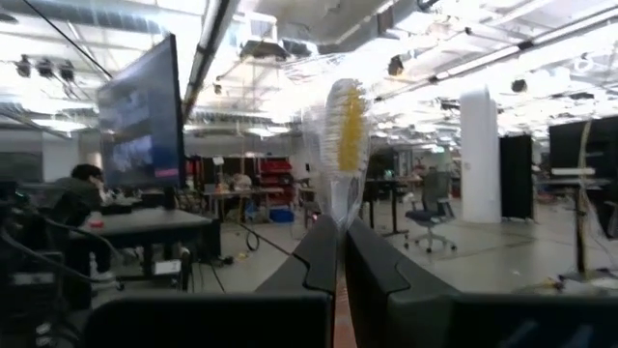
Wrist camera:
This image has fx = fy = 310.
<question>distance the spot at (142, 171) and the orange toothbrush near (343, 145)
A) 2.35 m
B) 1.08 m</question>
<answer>B</answer>
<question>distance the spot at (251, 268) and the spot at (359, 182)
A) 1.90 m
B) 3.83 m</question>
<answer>B</answer>
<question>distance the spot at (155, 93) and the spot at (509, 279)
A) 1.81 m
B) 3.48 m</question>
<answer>B</answer>
